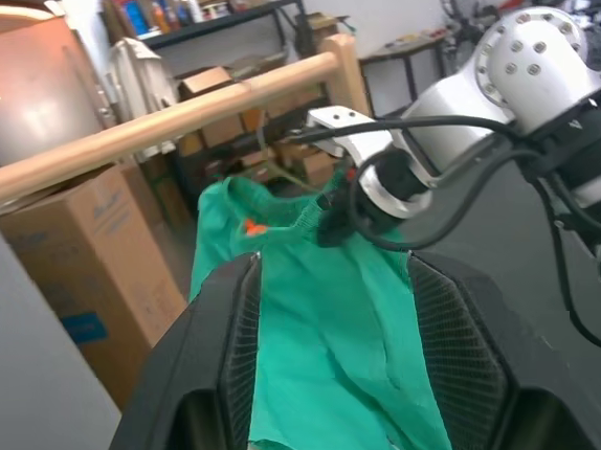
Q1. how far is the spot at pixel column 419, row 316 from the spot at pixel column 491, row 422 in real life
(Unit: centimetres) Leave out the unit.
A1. 4.1

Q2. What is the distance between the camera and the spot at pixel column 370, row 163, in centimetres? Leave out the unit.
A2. 29.3

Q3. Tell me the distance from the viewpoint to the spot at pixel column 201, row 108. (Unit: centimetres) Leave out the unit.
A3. 33.6

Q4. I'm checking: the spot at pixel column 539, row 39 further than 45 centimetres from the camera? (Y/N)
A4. N

